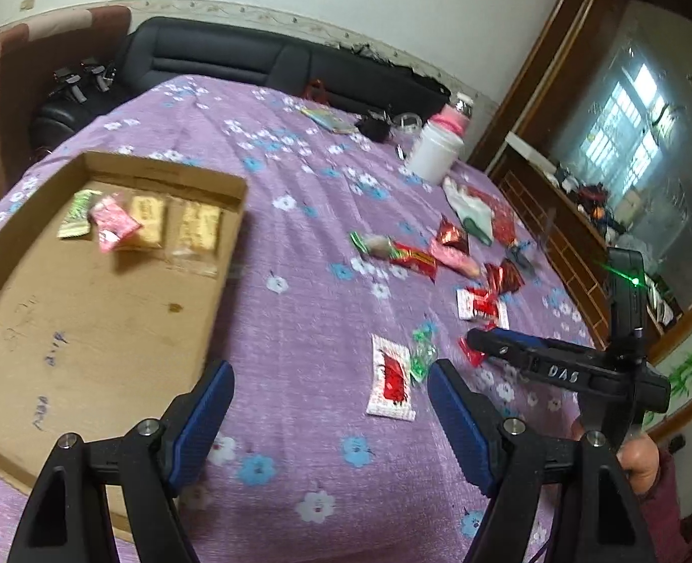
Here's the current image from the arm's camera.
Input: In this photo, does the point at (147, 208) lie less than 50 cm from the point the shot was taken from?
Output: Yes
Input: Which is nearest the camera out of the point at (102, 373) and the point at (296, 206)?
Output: The point at (102, 373)
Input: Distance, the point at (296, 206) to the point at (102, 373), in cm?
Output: 26.5 cm
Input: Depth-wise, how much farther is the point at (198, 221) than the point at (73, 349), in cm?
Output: 11.3 cm
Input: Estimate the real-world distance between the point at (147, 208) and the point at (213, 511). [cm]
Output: 25.3 cm
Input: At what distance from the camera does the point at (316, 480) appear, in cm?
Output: 16.6 cm
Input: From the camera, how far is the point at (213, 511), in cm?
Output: 12.8 cm
